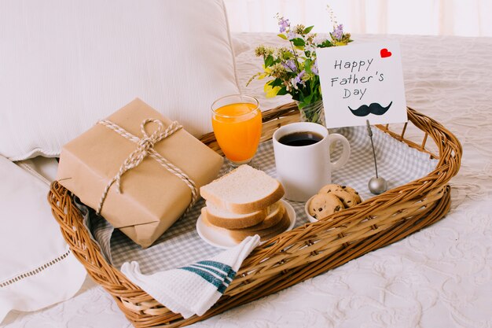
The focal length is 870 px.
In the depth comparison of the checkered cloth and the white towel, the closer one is the white towel.
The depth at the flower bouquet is 1.35 m.
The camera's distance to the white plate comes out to 1.20 m.
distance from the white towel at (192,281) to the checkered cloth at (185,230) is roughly 0.20 m
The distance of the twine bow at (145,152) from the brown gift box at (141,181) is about 0.05 m.
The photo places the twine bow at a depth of 1.25 m.
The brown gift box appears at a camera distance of 1.22 m.
